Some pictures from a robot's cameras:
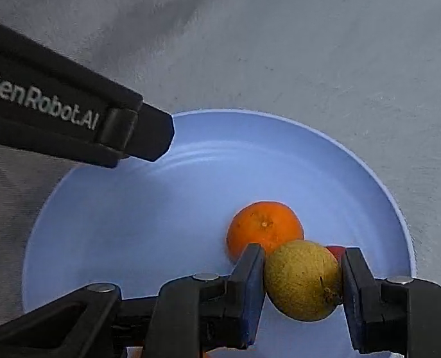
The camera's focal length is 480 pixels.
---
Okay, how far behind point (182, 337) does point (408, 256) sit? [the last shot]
14.3 cm
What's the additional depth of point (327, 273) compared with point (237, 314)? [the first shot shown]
2.9 cm
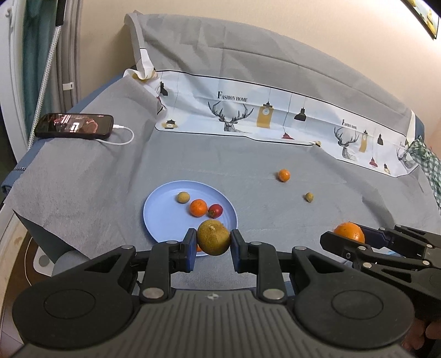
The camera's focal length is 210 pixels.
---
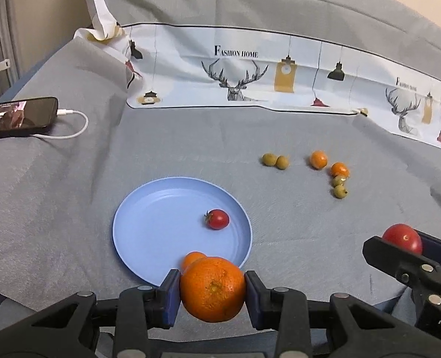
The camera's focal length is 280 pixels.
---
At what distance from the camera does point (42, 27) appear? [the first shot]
27.6 cm
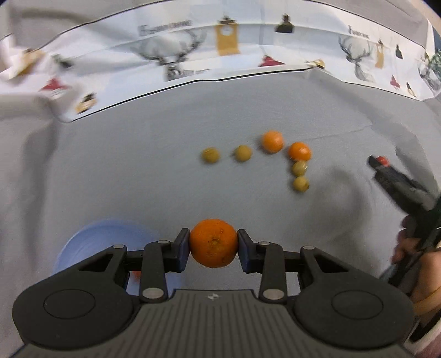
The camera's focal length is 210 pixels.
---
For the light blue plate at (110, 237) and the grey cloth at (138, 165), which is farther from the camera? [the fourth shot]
the grey cloth
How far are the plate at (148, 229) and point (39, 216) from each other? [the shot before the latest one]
16.7 cm
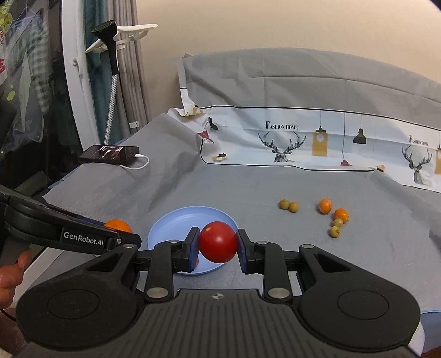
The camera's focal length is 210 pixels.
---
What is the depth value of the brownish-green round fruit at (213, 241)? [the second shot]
13.3 cm
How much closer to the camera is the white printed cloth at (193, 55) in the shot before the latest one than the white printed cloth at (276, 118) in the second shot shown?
37.0 cm
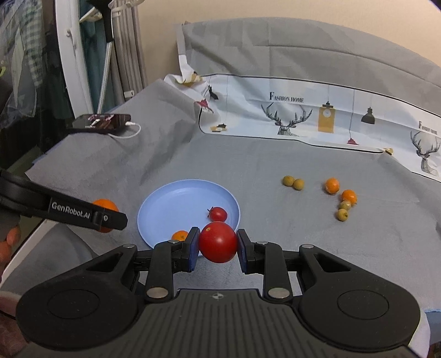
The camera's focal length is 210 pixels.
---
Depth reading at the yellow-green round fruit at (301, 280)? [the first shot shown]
12.6 cm
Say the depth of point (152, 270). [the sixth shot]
7.1 cm
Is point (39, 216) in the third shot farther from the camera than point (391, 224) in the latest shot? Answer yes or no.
no
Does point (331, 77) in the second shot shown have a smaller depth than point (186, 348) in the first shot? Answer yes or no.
no
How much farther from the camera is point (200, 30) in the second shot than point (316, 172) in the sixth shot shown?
10.1 cm
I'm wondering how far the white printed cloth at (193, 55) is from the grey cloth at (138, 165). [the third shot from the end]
34.3 cm
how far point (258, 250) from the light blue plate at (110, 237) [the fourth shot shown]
23.6 cm
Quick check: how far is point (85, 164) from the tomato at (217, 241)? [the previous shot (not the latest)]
46.7 cm
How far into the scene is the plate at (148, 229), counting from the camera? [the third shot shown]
38.9 cm
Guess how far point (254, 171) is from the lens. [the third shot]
53.5 cm
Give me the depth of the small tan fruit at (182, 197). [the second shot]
45.4 cm
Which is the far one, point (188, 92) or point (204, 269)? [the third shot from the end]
point (188, 92)
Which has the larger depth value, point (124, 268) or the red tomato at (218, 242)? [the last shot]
the red tomato at (218, 242)
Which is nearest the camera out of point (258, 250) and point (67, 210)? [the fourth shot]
point (258, 250)
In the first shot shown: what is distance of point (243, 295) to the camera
10.4 cm
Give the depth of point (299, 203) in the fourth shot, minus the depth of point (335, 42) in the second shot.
-41.4 cm
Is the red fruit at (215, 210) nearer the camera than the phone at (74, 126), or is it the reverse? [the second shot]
the phone
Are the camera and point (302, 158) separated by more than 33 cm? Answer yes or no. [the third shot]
yes
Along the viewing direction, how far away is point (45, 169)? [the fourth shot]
29.3 cm
